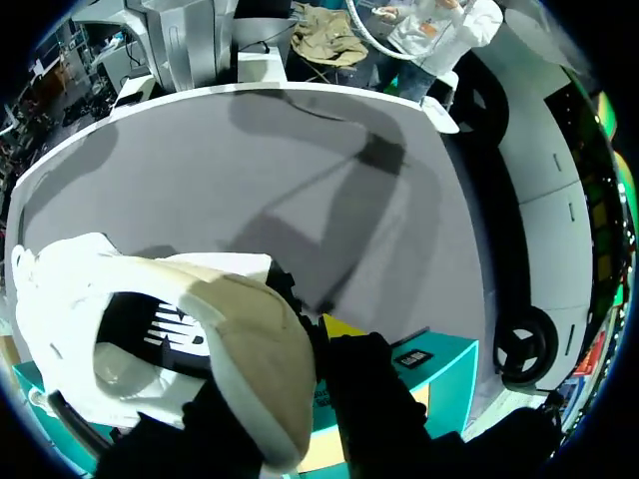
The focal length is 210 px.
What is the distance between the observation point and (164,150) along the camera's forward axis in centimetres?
31.3

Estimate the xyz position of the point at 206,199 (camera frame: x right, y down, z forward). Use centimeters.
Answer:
(-18.1, -6.8, 32.2)

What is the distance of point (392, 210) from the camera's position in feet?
1.37

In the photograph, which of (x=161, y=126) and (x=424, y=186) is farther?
(x=424, y=186)

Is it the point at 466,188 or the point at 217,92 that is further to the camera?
the point at 466,188

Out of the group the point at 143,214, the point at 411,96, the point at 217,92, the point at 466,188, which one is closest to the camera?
the point at 143,214

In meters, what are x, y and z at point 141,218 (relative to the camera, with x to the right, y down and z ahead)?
(-0.302, -0.037, 0.281)

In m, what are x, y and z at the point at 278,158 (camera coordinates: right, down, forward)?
(-0.065, -0.151, 0.371)

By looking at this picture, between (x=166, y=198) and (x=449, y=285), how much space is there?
24.90 inches

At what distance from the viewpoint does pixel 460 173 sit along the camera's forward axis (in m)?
1.77

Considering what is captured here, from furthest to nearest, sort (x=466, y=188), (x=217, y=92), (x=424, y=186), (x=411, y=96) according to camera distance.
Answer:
(x=466, y=188), (x=411, y=96), (x=424, y=186), (x=217, y=92)

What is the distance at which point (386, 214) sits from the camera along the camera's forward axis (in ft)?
1.35

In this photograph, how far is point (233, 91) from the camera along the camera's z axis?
14.91 inches

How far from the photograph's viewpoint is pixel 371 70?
3.465ft

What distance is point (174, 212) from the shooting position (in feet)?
0.99

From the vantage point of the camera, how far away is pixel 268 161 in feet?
1.20

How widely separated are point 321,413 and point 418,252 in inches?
14.24

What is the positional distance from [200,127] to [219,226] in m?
0.22

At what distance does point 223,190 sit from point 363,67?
146.5cm

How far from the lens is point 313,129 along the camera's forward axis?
407 millimetres

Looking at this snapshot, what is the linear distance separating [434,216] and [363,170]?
0.21 m

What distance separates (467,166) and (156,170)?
2.68m

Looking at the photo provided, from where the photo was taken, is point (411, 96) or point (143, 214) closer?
point (143, 214)
